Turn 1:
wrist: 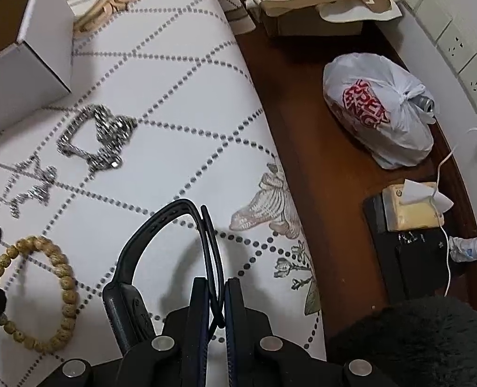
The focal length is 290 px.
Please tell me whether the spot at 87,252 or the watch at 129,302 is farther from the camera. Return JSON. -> {"estimate": "spot at 87,252"}
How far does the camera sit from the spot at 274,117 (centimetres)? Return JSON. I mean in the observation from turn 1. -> {"estimate_cm": 67.6}
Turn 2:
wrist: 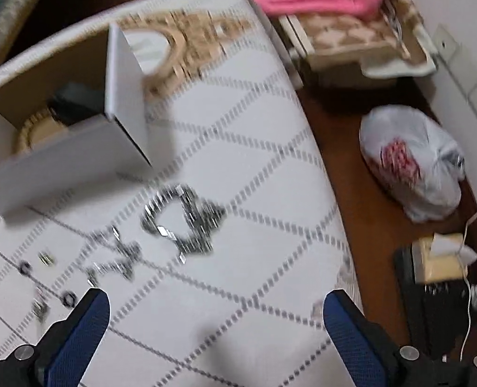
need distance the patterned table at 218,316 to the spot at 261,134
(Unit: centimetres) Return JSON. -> {"estimate_cm": 14.2}
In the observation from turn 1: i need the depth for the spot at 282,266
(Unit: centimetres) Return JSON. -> {"estimate_cm": 15.7}
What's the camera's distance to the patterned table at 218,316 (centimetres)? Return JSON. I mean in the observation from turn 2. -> {"estimate_cm": 18.0}
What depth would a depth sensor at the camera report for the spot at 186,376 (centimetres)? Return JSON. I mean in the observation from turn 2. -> {"estimate_cm": 16.5}
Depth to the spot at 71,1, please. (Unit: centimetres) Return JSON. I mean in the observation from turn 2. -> {"estimate_cm": 127.8}
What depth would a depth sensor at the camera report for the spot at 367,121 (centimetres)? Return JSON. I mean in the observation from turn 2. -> {"estimate_cm": 65.5}
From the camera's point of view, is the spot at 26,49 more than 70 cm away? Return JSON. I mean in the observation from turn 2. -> {"estimate": true}
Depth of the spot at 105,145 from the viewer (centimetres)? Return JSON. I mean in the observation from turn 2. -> {"estimate_cm": 18.7}
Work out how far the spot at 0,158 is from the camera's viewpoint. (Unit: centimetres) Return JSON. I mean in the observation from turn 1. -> {"estimate_cm": 18.4}
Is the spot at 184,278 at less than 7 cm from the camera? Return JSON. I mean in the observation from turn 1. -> {"estimate": false}
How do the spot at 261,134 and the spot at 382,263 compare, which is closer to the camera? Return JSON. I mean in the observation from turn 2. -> {"estimate": "spot at 261,134"}
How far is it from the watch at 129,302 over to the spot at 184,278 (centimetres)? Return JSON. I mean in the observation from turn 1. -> {"estimate_cm": 6.0}
